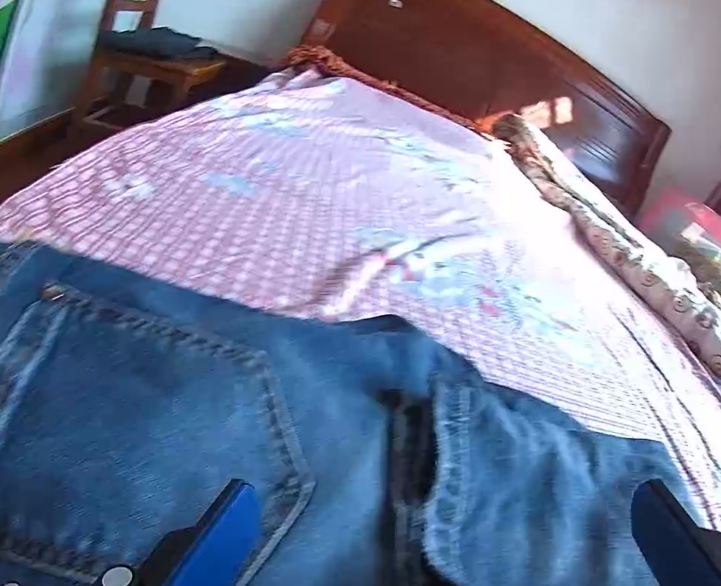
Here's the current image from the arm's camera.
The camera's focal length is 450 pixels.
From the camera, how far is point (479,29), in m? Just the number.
1.62
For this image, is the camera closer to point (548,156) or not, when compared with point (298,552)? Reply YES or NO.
NO
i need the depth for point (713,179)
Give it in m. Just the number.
1.98
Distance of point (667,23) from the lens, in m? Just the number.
1.56
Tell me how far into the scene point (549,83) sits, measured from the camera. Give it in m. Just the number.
1.72
